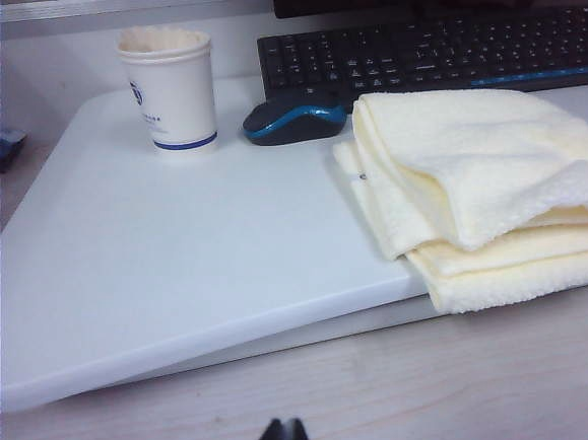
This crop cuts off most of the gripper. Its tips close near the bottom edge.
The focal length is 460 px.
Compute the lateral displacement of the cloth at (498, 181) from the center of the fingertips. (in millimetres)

right: 101 millimetres

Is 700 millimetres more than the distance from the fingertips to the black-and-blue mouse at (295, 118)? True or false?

true

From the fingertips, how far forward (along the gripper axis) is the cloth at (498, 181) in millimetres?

about 184 millimetres

